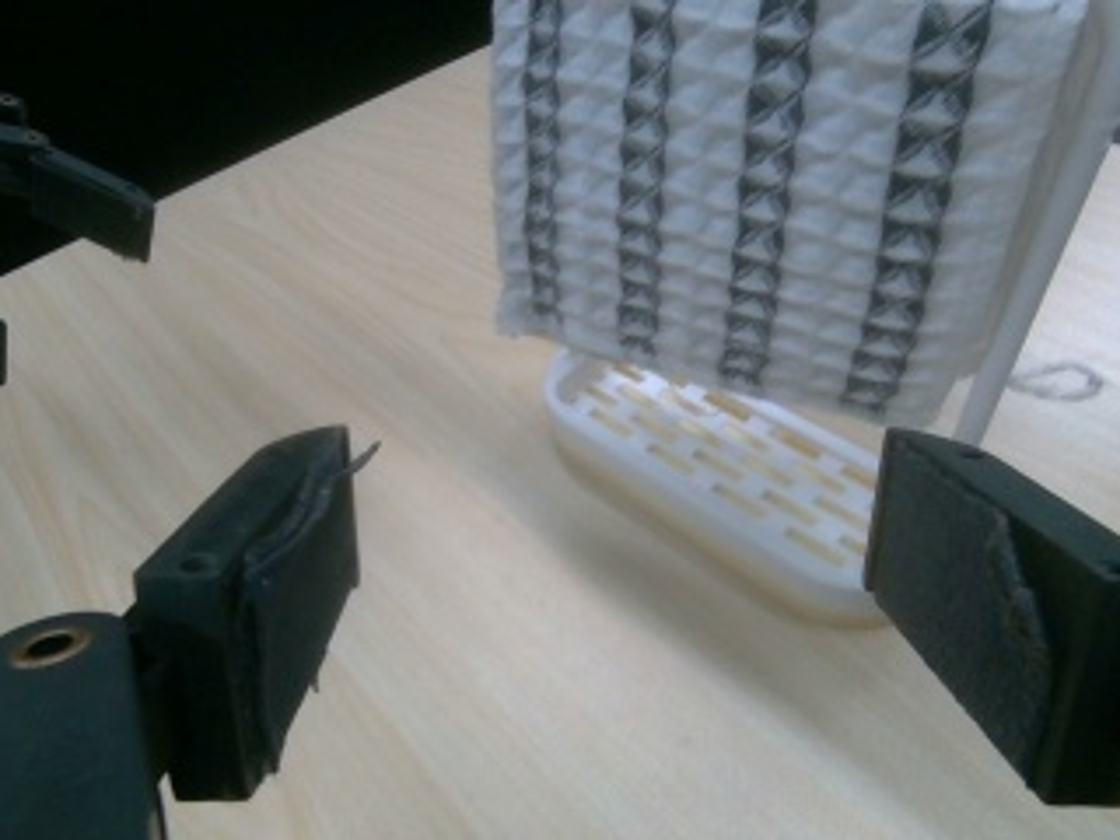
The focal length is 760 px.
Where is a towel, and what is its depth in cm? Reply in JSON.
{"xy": [768, 155], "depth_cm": 17.7}
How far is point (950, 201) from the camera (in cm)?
15.7
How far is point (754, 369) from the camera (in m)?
0.221
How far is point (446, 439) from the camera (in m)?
0.334
